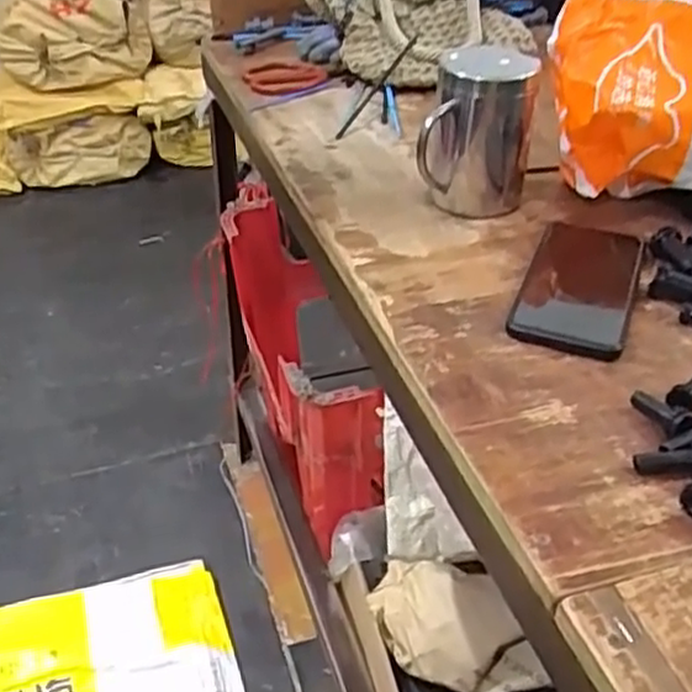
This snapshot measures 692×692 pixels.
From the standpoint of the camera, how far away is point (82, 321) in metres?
1.711

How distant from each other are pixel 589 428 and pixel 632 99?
27.7 cm

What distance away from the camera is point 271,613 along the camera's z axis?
1.216 meters

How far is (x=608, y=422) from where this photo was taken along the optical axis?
47.6 cm

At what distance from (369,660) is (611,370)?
1.875 feet

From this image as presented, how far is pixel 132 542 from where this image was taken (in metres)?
1.272

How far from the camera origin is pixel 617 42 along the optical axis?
63.2 centimetres

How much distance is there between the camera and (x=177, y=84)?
2095 millimetres

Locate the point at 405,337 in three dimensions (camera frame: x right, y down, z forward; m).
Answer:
(0.039, -0.006, 0.538)

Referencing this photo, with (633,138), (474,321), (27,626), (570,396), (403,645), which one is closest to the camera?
(570,396)

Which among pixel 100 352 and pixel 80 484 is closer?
pixel 80 484

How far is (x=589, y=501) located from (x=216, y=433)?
1.095 meters

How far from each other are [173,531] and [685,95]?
99.9 cm

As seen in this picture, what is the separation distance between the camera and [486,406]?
48.2cm

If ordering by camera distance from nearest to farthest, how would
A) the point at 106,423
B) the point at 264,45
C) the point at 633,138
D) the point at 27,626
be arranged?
the point at 633,138 < the point at 264,45 < the point at 27,626 < the point at 106,423

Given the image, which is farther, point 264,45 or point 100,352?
point 100,352

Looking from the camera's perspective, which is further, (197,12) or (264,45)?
(197,12)

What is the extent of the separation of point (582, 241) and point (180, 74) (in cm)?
167.2

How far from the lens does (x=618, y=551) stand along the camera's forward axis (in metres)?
0.401

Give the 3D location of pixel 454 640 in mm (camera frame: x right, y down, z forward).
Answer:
(116, 317, 878)

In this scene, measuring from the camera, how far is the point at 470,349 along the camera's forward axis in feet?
1.723

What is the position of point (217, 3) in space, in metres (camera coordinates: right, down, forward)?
(-0.164, -0.439, 1.018)

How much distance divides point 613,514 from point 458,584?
0.507m
